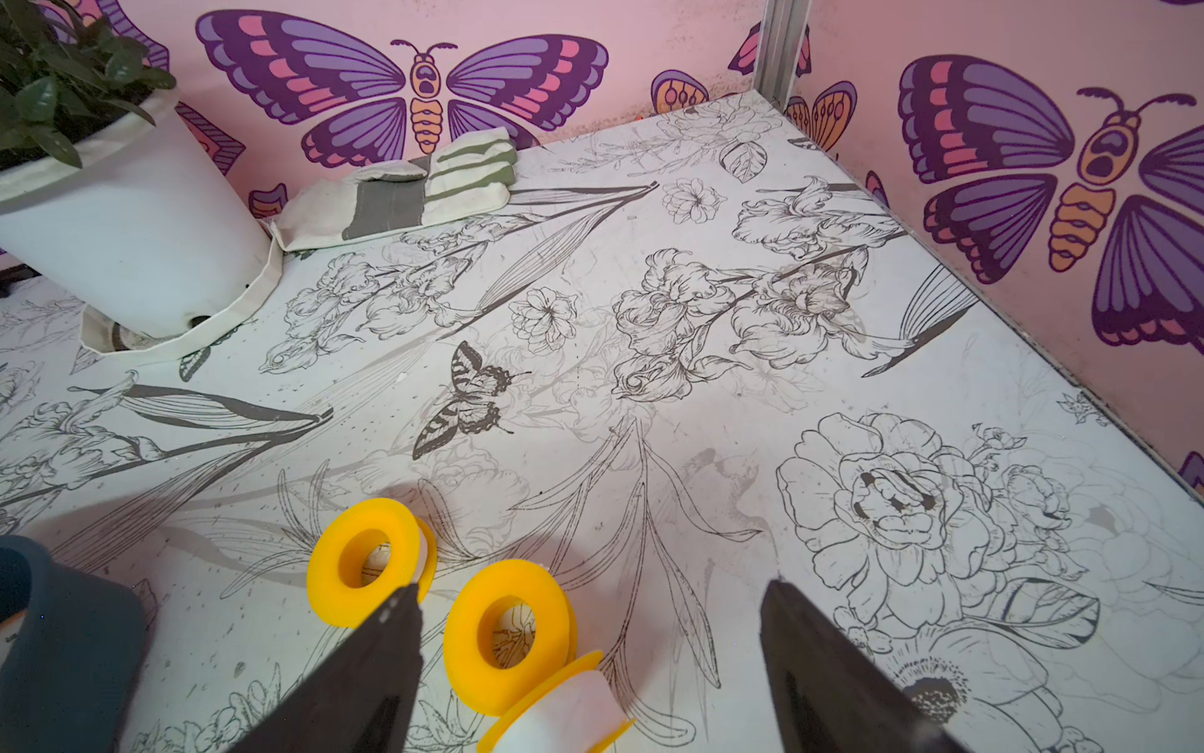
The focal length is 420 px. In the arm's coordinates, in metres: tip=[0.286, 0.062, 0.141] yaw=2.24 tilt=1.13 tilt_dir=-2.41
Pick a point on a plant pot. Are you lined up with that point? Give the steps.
Plant pot: at (140, 228)
Spot straight below the gripper: (629, 669)
Error right in the picture ≈ -0.334 m
Error up in the picture ≈ 0.237 m
Picture right, in the arm's axes = (cos(yaw), sin(yaw)) = (cos(2.24), sin(2.24)) = (-0.620, 0.784)
Picture up, in the arm's axes = (-sin(yaw), cos(yaw)) = (-0.784, -0.620)
Move = error right × picture right + error up × picture up = -0.334 × (-0.620, 0.784) + 0.237 × (-0.784, -0.620) = (0.021, -0.409) m
Target = tip + move = (0.286, 0.062) + (0.021, -0.409) = (0.307, -0.347) m
Length of the move = √(0.021² + (-0.409)²) = 0.410 m
Lined up (within 0.02 m)? 0.410 ≥ 0.02, so no
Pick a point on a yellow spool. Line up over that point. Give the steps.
Yellow spool: at (512, 582)
Spot straight below the gripper: (629, 669)
Error right in the picture ≈ -0.053 m
Error up in the picture ≈ 0.031 m
Picture right, in the arm's axes = (cos(yaw), sin(yaw)) = (cos(2.24), sin(2.24)) = (-0.620, 0.784)
Picture up, in the arm's axes = (-sin(yaw), cos(yaw)) = (-0.784, -0.620)
Move = error right × picture right + error up × picture up = -0.053 × (-0.620, 0.784) + 0.031 × (-0.784, -0.620) = (0.009, -0.061) m
Target = tip + move = (0.286, 0.062) + (0.009, -0.061) = (0.295, 0.001) m
Length of the move = √(0.009² + (-0.061)²) = 0.062 m
Lined up to begin with (within 0.02 m)? 0.062 ≥ 0.02, so no
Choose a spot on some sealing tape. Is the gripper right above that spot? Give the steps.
Sealing tape: at (378, 521)
Spot straight below the gripper: (629, 669)
Error right in the picture ≈ -0.131 m
Error up in the picture ≈ 0.060 m
Picture right, in the arm's axes = (cos(yaw), sin(yaw)) = (cos(2.24), sin(2.24)) = (-0.620, 0.784)
Picture up, in the arm's axes = (-sin(yaw), cos(yaw)) = (-0.784, -0.620)
Move = error right × picture right + error up × picture up = -0.131 × (-0.620, 0.784) + 0.060 × (-0.784, -0.620) = (0.034, -0.140) m
Target = tip + move = (0.286, 0.062) + (0.034, -0.140) = (0.320, -0.078) m
Length of the move = √(0.034² + (-0.140)²) = 0.144 m
Lined up (within 0.02 m)? 0.144 ≥ 0.02, so no
